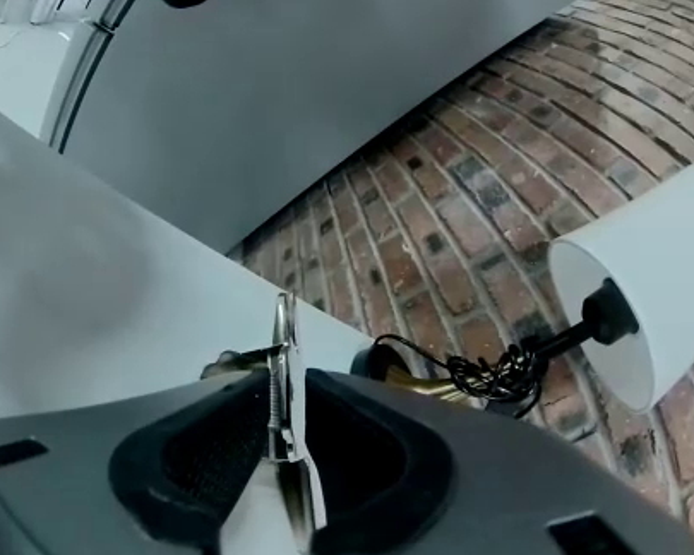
Prompt: Now find how far the spot at (x=59, y=161) is from the spot at (x=472, y=225).
Options: 0.238 m | 0.458 m
Response: 0.458 m

Prompt: Estimate the distance that separates the spot at (x=309, y=257) and the spot at (x=223, y=161).
Options: 0.033 m | 0.136 m | 0.278 m | 0.067 m
Response: 0.278 m

Prompt: Find the depth of the spot at (x=59, y=161).
Options: 0.075 m | 0.035 m | 0.016 m
Response: 0.075 m

Prompt: Is the spot at (x=309, y=257) located more distant from the camera compared to the spot at (x=161, y=26)?
Options: Yes | No
Response: Yes

Prompt: Estimate the true distance between the spot at (x=74, y=226) and the spot at (x=161, y=26).
Options: 0.101 m | 0.409 m | 0.203 m
Response: 0.409 m

